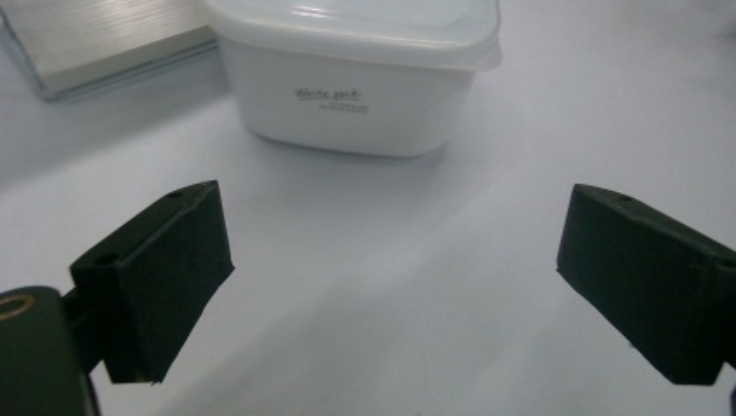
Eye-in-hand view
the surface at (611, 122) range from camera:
8 inches
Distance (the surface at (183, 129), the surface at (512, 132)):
7 inches
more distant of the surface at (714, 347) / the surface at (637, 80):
the surface at (637, 80)
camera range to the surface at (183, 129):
7 inches
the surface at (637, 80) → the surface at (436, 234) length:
7 inches
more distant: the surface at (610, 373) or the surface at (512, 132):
the surface at (512, 132)
